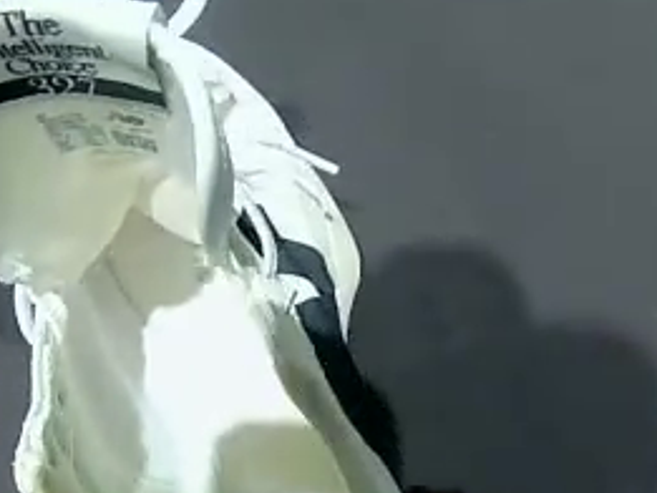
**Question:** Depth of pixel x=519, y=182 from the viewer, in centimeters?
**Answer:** 23.0

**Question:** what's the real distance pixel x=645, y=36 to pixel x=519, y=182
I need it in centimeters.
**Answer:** 14.2

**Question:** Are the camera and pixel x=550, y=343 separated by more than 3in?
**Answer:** Yes

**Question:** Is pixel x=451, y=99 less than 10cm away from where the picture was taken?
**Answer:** No

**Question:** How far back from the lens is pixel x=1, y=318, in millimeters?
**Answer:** 223

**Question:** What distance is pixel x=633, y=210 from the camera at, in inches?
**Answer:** 8.8

